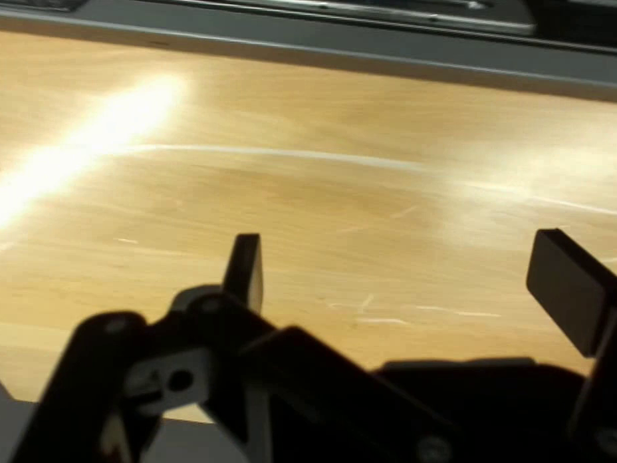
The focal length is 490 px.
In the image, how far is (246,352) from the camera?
91 millimetres

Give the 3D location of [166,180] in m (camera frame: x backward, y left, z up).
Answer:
(-0.391, 0.112, 0.040)

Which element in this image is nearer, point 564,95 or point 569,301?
point 569,301

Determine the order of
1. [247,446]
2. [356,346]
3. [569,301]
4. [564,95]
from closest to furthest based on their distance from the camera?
1. [247,446]
2. [569,301]
3. [564,95]
4. [356,346]

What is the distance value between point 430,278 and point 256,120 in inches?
8.20

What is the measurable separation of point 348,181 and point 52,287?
1.068ft

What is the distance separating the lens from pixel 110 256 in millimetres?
458

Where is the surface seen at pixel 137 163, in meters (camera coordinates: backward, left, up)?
(-0.383, 0.132, 0.052)

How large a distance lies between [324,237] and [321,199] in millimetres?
42

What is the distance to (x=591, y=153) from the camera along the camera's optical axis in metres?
0.33

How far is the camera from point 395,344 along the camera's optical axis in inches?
19.90

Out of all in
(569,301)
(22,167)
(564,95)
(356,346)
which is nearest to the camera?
(569,301)

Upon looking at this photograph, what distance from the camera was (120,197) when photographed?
40.8 cm

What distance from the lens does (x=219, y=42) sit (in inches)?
12.75

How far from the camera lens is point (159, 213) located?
16.31 inches

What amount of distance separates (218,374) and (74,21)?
29.9 cm

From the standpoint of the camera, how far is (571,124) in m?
0.32

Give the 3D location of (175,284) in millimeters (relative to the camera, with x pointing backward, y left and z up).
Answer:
(-475, 127, -51)

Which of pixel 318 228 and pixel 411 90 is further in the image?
pixel 318 228

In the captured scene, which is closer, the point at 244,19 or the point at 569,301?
the point at 569,301

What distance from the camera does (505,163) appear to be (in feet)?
1.13

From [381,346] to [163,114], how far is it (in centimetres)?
31.6

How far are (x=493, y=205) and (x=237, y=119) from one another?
203 millimetres
